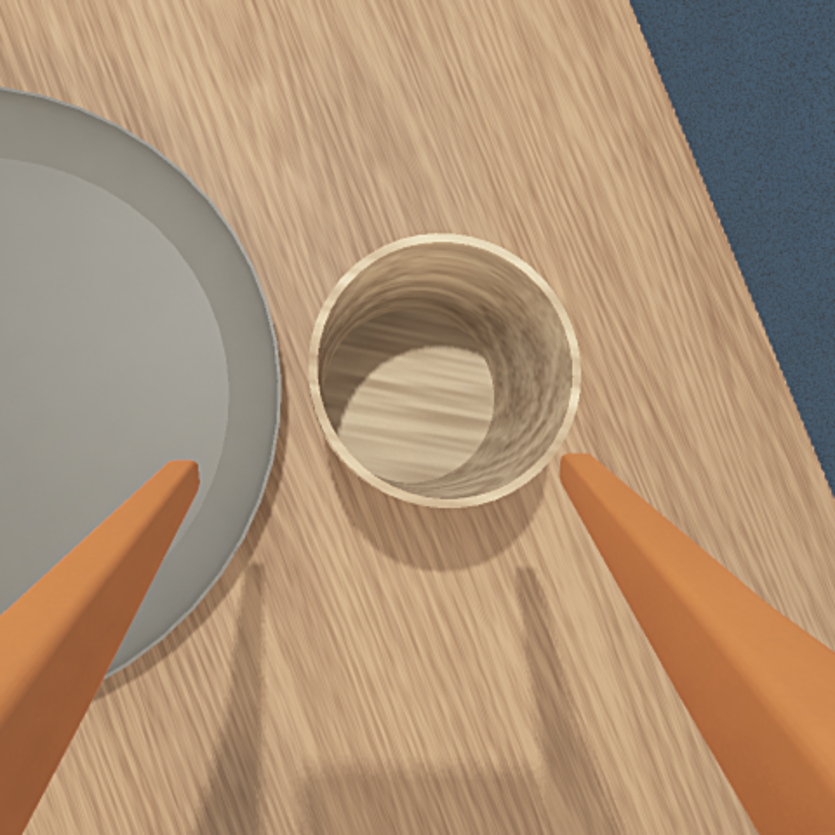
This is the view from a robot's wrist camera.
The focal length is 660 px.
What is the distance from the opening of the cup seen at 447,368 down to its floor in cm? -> 5.7
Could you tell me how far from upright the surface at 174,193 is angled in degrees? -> 52
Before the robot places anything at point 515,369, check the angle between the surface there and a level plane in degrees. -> 85
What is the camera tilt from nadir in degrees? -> 12
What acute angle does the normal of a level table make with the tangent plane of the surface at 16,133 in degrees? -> 58
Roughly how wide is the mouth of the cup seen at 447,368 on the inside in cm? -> 6.6
